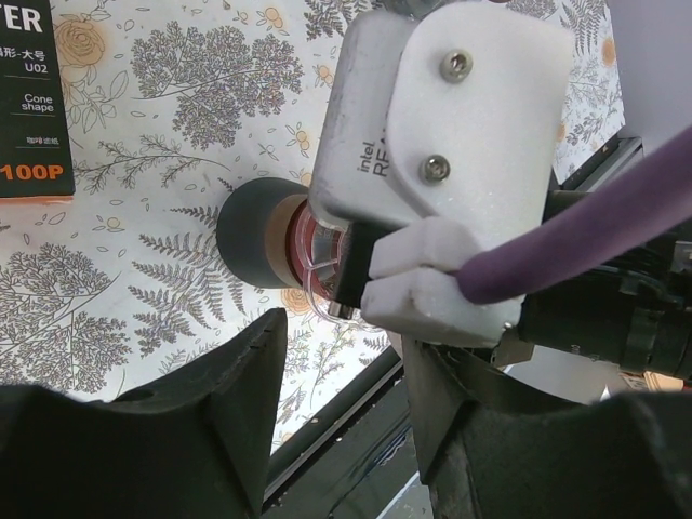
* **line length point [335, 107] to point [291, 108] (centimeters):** 29.7
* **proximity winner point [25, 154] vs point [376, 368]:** point [25, 154]
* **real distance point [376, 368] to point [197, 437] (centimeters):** 39.8
